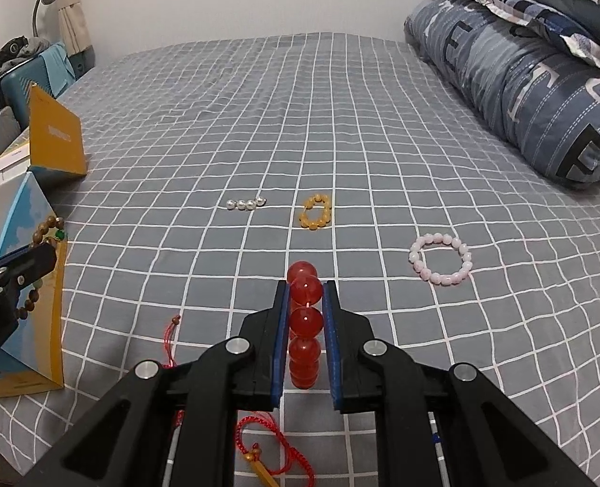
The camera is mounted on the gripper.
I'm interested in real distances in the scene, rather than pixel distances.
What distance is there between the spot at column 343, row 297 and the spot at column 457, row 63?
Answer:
70.2 cm
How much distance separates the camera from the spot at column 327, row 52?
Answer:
81.4 cm
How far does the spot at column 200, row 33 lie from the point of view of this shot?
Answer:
91.4 cm
